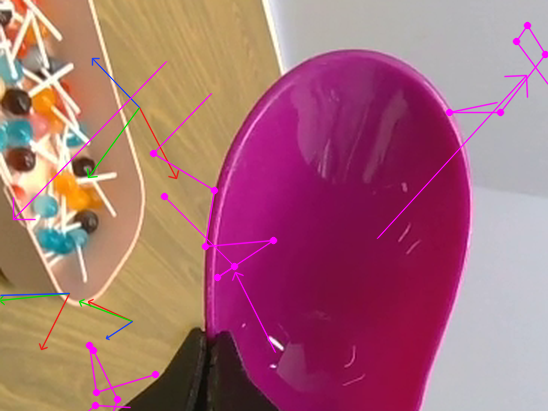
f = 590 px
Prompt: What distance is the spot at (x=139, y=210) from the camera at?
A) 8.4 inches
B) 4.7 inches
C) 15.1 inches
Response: C

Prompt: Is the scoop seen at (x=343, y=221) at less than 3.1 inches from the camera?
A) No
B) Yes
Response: A

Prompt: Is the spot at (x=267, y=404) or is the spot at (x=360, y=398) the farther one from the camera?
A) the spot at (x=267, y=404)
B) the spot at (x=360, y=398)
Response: B

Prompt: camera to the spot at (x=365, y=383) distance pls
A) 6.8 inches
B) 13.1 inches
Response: A

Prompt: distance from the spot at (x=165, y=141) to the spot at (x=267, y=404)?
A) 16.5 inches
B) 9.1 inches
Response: A

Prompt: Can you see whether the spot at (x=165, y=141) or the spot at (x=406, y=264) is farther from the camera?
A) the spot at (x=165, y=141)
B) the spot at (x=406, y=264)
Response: A

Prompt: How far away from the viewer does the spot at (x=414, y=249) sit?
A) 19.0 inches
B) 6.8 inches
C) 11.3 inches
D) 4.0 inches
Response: B

